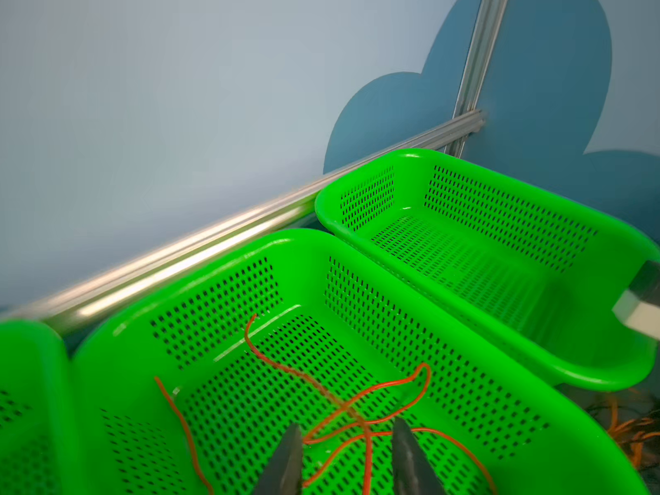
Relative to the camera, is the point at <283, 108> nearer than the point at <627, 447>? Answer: no
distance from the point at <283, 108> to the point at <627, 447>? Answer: I'd say 52.1 centimeters.
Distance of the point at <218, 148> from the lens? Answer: It's about 35.7 centimeters away.
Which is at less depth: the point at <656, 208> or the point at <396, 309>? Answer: The point at <396, 309> is the nearer one.
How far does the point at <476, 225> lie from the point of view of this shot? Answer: 44.8 centimeters from the camera.
